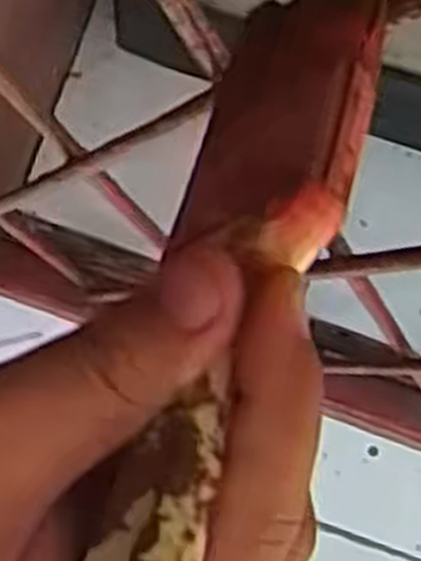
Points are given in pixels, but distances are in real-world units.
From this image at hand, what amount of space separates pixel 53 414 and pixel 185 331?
27 millimetres

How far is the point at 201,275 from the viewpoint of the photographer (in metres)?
0.186

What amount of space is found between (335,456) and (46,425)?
25.15 inches

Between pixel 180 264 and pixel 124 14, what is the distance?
61.1cm

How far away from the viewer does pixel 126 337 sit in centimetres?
18.4

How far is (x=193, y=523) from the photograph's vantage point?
171 mm

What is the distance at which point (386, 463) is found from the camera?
31.57 inches

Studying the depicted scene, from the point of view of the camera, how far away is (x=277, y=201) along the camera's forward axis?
0.657ft

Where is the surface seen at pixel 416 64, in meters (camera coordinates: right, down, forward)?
(0.120, -0.127, 0.649)

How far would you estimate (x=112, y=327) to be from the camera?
185 millimetres

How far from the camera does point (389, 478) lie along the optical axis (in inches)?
31.49

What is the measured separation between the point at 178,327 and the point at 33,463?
0.034 m

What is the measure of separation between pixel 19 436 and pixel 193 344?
33mm

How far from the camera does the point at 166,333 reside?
185mm

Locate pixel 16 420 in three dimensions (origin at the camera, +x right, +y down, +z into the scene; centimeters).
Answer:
(-3.2, 2.3, 17.7)

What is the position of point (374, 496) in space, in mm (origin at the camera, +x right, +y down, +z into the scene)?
(118, 157, 797)

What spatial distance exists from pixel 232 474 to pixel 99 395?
26 mm

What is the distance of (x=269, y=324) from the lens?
18.8 centimetres
